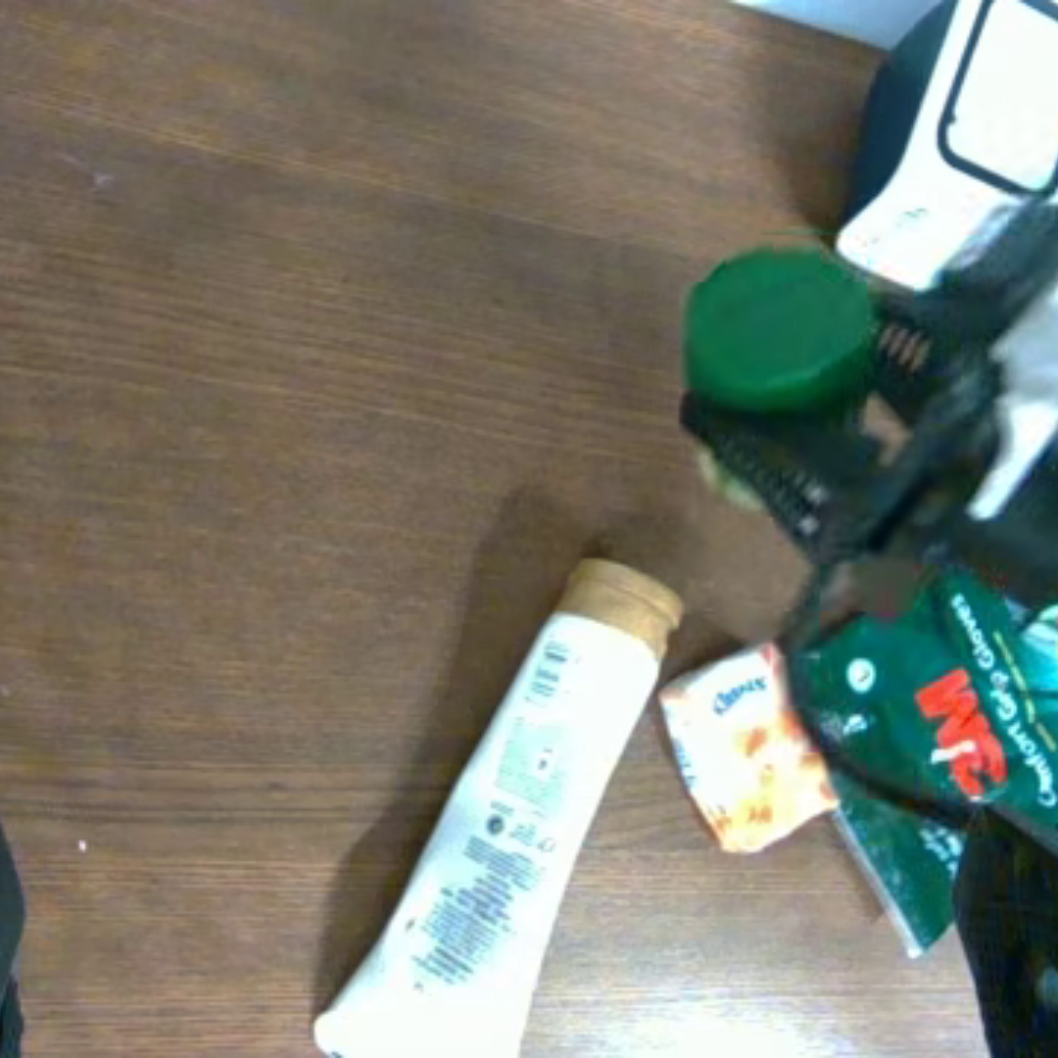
Q1. Is the white barcode scanner farther from the camera than the green ribbed cap at (783, 330), or is it the other way around?
A1. The white barcode scanner

Q2. Jaw opening for the green ribbed cap at (783, 330)? Round it.
A2. Around 7 centimeters

Q3. what depth is the tan cap at (624, 603) at
Round it.
A3. Around 37 centimeters

